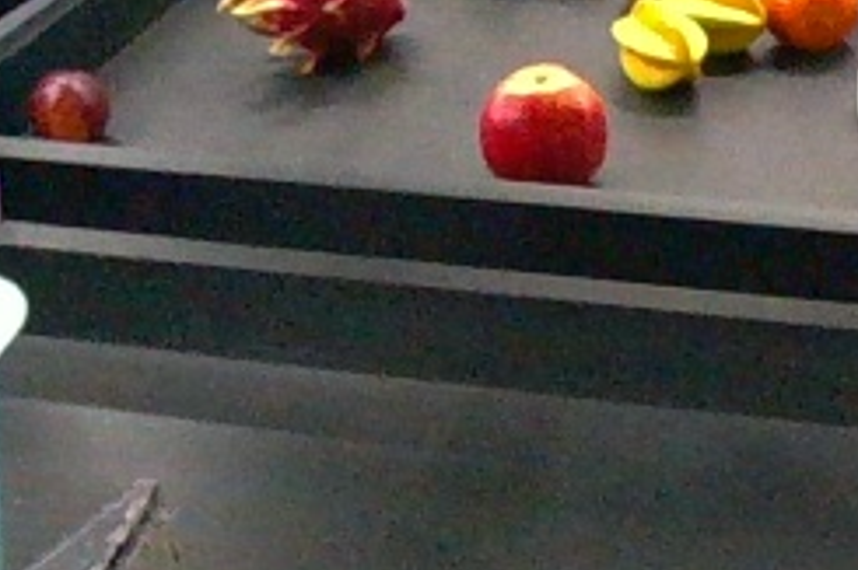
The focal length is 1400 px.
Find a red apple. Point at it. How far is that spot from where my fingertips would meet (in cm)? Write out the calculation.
Where the fingertips would meet: at (716, 518), depth: about 10.0 cm
Red apple: at (548, 117), depth: about 99.0 cm
Forward = object depth - fingertip depth = 99.0 - 10.0 = 89.0 cm
Right of the fingertips: about -5.0 cm
Down from the fingertips: about -8.5 cm
Straight-line distance = sqrt(forward^2 + right^2 + down^2) = sqrt(89.0^2 + (-5.0)^2 + (-8.5)^2) = 89.5 cm
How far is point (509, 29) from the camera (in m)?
1.267
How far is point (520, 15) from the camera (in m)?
1.300
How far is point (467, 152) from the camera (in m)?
1.066
